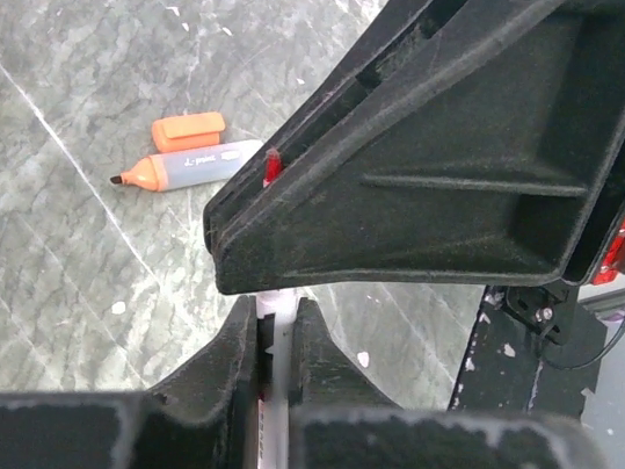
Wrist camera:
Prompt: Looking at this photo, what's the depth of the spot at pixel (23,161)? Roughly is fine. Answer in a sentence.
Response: The z-distance from the camera to the spot at pixel (23,161) is 11 in.

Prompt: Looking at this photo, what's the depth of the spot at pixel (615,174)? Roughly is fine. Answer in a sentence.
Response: The z-distance from the camera to the spot at pixel (615,174) is 4 in.

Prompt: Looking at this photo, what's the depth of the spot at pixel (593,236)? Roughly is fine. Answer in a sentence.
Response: The z-distance from the camera to the spot at pixel (593,236) is 4 in.

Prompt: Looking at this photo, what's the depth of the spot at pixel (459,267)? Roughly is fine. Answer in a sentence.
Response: The z-distance from the camera to the spot at pixel (459,267) is 4 in.

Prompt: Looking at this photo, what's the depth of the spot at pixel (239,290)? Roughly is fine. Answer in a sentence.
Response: The z-distance from the camera to the spot at pixel (239,290) is 4 in.

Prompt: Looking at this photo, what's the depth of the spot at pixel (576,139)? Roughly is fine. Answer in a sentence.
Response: The z-distance from the camera to the spot at pixel (576,139) is 4 in.

